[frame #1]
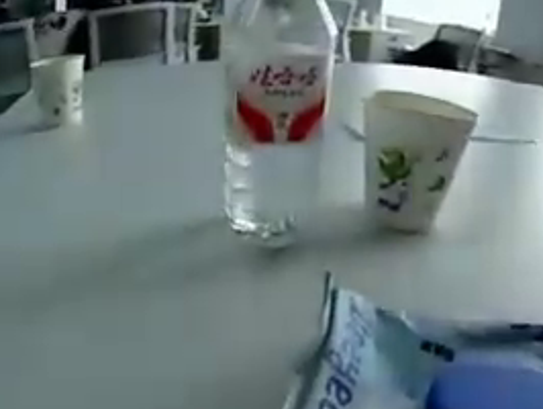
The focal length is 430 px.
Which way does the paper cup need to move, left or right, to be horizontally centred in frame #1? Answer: left
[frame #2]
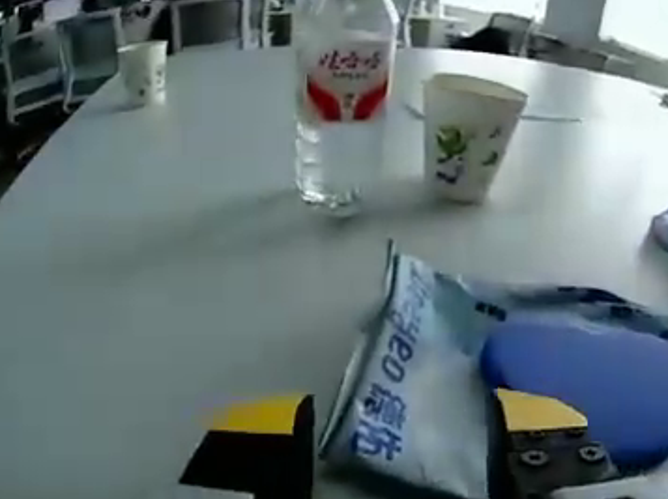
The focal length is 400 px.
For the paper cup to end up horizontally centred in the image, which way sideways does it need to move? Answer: left
